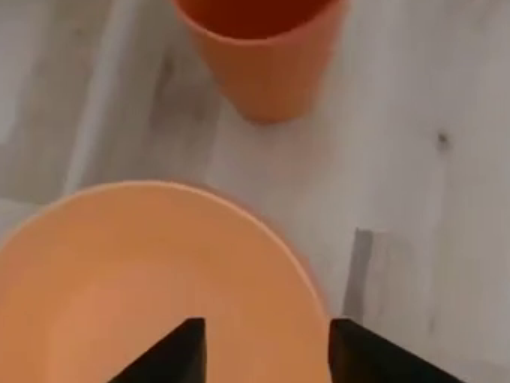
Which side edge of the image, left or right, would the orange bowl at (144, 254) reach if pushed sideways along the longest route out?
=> Right
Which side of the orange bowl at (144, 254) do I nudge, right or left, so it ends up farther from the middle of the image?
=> Right
